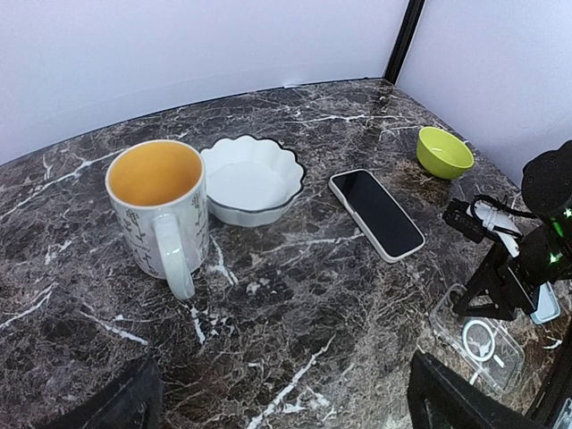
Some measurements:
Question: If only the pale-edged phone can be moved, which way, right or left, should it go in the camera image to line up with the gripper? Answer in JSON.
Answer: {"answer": "left"}

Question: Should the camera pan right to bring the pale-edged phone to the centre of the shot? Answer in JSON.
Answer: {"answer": "yes"}

